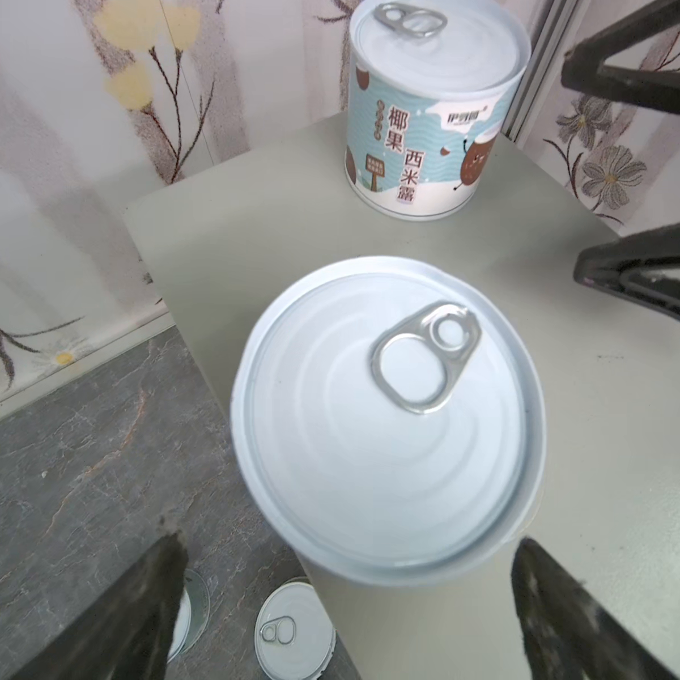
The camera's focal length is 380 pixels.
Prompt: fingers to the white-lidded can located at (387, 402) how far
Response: Measured from the fingertips, the white-lidded can located at (387, 402) is 5.6 centimetres away.

